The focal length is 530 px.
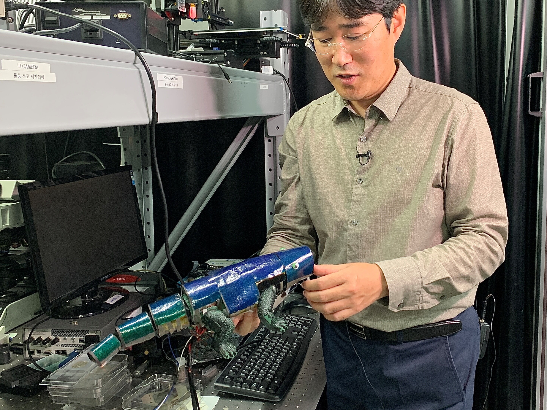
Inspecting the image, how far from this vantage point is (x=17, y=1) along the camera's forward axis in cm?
111

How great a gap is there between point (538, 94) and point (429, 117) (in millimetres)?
972

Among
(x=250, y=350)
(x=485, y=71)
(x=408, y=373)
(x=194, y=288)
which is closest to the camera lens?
(x=194, y=288)

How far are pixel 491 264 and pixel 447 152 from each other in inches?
10.2

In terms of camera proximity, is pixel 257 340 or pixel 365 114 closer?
pixel 365 114

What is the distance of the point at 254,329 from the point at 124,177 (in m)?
0.74

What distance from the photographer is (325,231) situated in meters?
1.32

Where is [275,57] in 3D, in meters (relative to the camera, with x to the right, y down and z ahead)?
(0.01, -0.48, 1.71)

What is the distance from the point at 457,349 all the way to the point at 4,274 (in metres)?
1.16

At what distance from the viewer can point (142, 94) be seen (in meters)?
1.02

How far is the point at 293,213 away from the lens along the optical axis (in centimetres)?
142

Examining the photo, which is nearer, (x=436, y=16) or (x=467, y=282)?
(x=467, y=282)

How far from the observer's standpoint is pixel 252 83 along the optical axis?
161 cm

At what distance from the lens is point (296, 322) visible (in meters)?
1.68

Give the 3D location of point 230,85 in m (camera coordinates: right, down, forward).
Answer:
(-0.12, -0.32, 1.42)

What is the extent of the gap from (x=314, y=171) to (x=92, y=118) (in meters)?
0.60

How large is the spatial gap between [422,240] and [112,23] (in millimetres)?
858

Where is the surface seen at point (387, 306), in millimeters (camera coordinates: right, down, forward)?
(230, 203, 1058)

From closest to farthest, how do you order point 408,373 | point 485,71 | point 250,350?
point 408,373 → point 250,350 → point 485,71

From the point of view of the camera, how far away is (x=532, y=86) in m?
1.91

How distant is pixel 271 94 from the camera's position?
179 centimetres

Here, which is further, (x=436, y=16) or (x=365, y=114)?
(x=436, y=16)

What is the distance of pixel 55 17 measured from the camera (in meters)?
1.17
